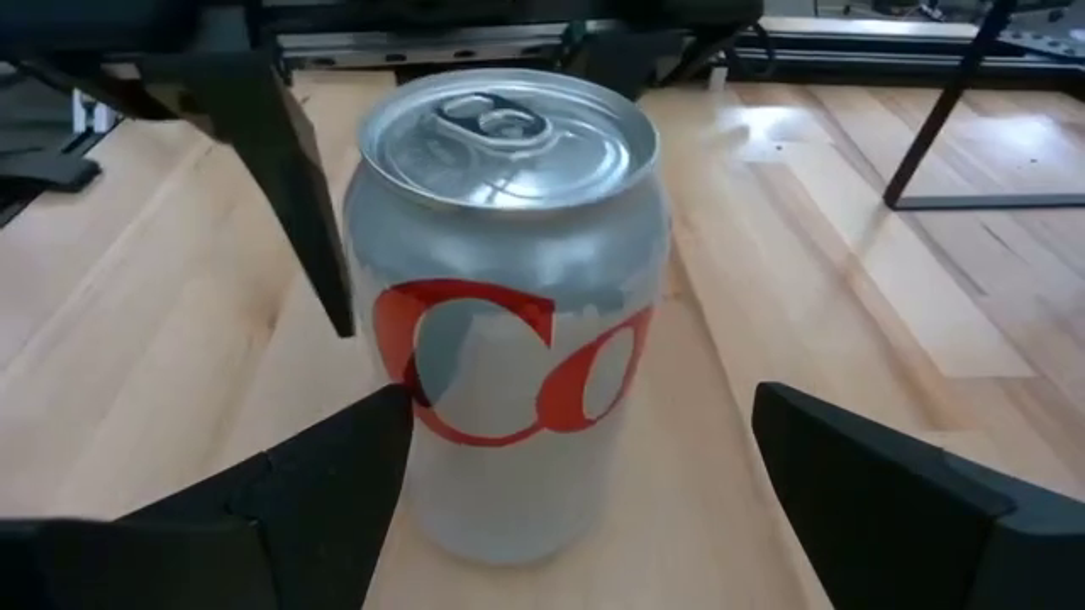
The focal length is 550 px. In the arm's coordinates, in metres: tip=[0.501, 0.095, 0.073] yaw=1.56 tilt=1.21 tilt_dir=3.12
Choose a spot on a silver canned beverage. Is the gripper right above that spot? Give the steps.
Silver canned beverage: at (506, 226)
Going straight down, the gripper lands at: (592, 401)
Gap right in the picture ≈ -0.018 m
Gap up in the picture ≈ 0.006 m
Picture right, in the arm's axes = (cos(yaw), sin(yaw)) = (cos(1.56), sin(1.56)) = (0.011, 1.000)
Picture up, in the arm's axes = (-sin(yaw), cos(yaw)) = (-1.000, 0.011)
Move = gap right · picture right + gap up · picture up = -0.018 · (0.011, 1.000) + 0.006 · (-1.000, 0.011) = (-0.006, -0.018) m
New position = tip + move = (0.501, 0.095) + (-0.006, -0.018) = (0.495, 0.077) m
Distance to move = √((-0.006)² + (-0.018)²) = 0.019 m
Lined up (within 0.02 m)? 0.019 < 0.02, so yes
